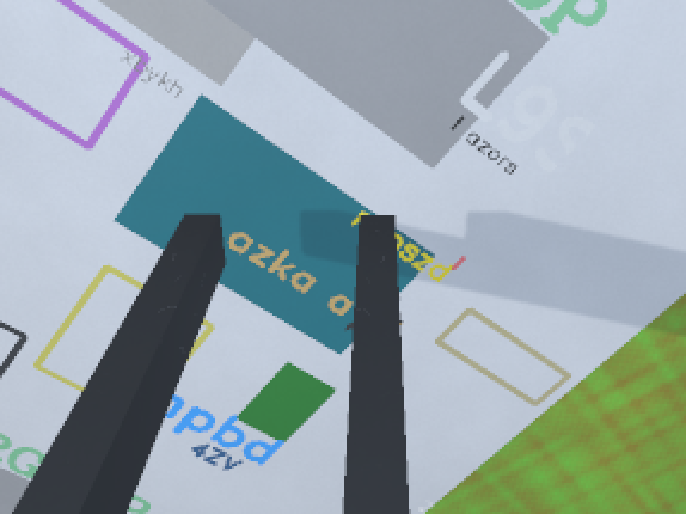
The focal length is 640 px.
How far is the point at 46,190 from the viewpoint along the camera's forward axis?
0.459 feet

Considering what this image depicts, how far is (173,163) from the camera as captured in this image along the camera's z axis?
0.136m

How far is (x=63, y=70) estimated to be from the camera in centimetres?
12.6

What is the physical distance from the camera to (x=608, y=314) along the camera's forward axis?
0.508 ft

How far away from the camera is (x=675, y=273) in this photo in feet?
0.486

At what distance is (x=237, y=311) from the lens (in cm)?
15.6

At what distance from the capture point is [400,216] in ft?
0.465

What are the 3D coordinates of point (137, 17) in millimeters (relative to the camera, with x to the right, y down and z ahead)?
(-39, -46, 120)

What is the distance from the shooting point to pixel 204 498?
0.627 feet

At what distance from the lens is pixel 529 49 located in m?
0.121
